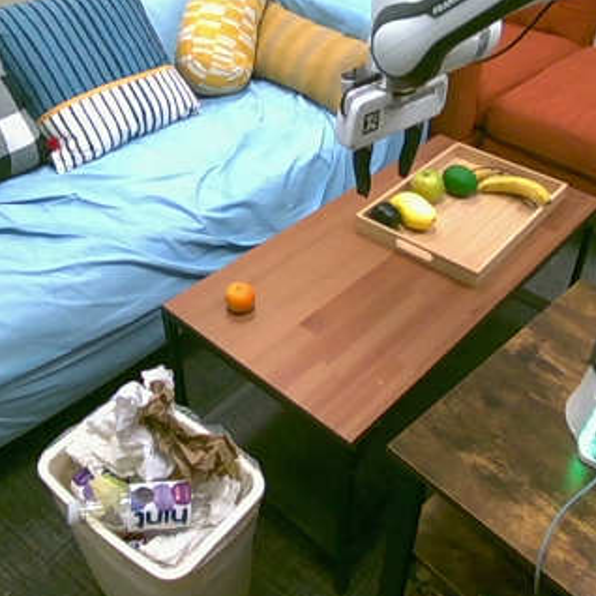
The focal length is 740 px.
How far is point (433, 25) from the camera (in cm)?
82.7
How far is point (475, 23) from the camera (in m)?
0.798
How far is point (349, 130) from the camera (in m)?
1.010
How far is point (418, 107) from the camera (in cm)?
108.8
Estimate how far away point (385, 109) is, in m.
1.040
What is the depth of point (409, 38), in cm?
84.6
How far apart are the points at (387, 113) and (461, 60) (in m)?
0.164
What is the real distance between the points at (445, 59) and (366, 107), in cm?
16.8
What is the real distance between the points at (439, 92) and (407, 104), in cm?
6.9
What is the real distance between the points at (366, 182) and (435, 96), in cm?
16.5
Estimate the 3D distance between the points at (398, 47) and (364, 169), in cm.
26.0
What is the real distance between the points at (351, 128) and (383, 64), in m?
0.143
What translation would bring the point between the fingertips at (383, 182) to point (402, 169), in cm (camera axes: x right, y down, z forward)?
3.1, -2.1, 1.8
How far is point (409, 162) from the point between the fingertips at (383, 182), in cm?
5.2
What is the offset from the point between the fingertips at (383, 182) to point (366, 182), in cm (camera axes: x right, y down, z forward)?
-3.0, 0.2, -4.9
